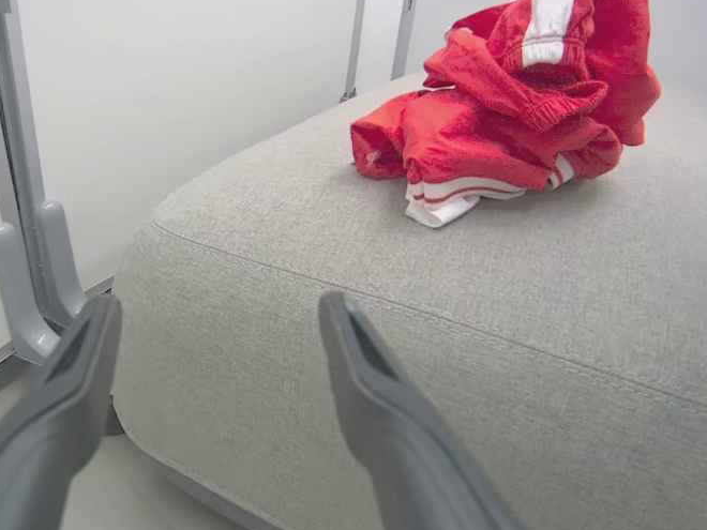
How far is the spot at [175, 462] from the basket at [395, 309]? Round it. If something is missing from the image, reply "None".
None
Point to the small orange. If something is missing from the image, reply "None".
None
How far are the spot at [180, 342] and the spot at [237, 360] from each other? Round it.
~5 centimetres.
